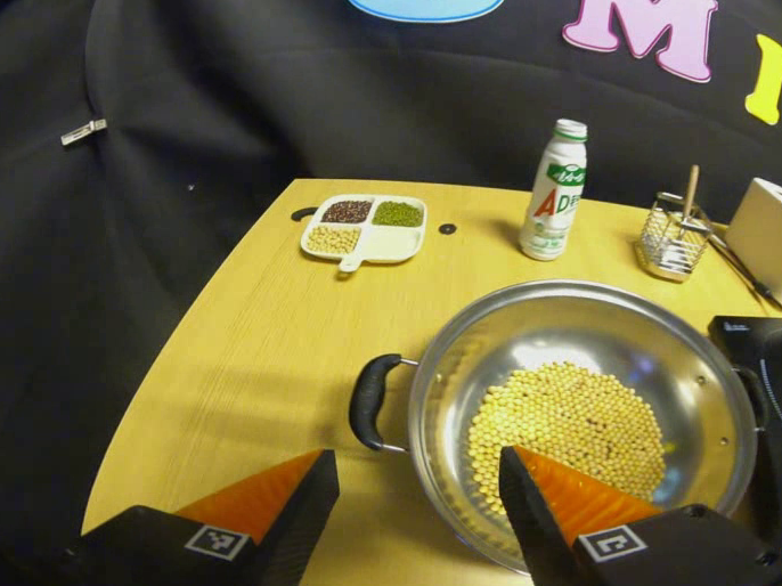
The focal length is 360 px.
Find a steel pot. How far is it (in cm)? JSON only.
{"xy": [588, 409], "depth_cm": 29.1}
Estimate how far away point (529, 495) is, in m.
0.099
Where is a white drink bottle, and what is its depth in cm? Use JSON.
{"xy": [554, 192], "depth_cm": 40.2}
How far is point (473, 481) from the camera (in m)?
0.239
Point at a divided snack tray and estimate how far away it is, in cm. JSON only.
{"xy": [365, 228], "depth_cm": 48.2}
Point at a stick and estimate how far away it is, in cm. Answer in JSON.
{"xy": [692, 188], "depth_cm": 42.9}
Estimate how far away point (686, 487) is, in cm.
20.5
